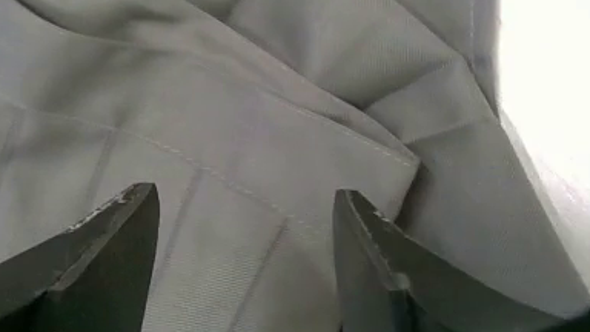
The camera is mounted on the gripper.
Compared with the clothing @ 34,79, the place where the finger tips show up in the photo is lower.
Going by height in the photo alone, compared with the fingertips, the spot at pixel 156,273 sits lower.
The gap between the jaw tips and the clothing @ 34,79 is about 156 millimetres.
